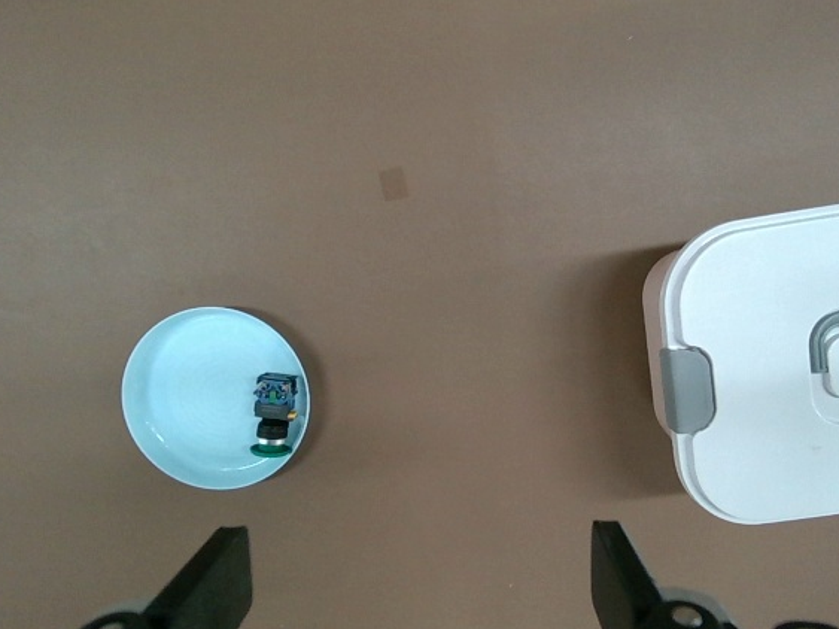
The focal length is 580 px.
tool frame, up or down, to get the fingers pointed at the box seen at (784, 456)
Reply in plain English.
It's down in the gripper's frame.

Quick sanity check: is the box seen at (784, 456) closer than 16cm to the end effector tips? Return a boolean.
false

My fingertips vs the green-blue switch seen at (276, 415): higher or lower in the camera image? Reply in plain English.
In the camera image, the fingertips appear lower than the green-blue switch seen at (276, 415).

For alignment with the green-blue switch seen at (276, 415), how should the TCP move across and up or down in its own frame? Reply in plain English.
Shift 16.7cm left and 6.8cm down.

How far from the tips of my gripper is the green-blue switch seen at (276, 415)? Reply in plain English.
Around 42.4cm to the green-blue switch seen at (276, 415).

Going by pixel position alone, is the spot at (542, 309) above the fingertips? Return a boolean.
True.

